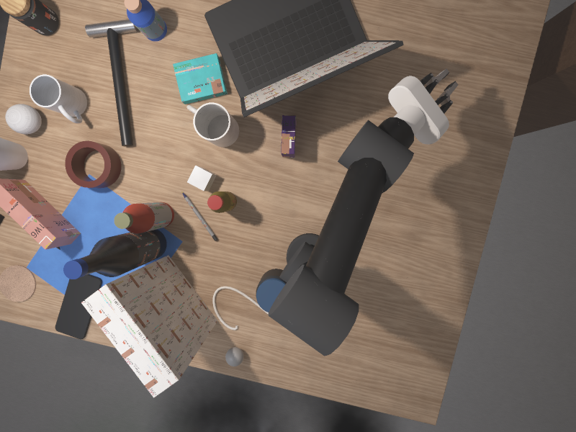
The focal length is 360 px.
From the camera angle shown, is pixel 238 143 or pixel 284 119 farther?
pixel 238 143

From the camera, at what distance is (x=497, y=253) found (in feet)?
5.276

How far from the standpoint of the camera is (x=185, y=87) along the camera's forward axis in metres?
0.824

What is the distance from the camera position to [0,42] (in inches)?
64.06

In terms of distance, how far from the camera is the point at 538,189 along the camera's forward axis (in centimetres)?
158.5

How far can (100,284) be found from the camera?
87.6 cm

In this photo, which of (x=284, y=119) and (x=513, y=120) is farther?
(x=513, y=120)

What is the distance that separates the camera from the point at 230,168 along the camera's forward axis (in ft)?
2.808

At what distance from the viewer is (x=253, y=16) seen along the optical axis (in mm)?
821

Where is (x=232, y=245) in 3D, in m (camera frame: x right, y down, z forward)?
(-0.131, 0.071, 0.867)

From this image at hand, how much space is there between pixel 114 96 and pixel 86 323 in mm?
548

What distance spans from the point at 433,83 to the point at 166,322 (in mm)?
657

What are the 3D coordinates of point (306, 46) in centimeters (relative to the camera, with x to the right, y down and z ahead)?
(4.1, -38.1, 82.0)

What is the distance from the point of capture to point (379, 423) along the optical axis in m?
1.674

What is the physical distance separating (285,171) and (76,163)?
48.0cm

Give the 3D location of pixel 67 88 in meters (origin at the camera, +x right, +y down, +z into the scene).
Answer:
(-0.477, -0.276, 0.789)

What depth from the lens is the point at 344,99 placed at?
837 mm

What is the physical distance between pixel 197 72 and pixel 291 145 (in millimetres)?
278

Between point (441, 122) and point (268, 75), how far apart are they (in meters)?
0.398

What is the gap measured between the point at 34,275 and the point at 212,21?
2.426ft
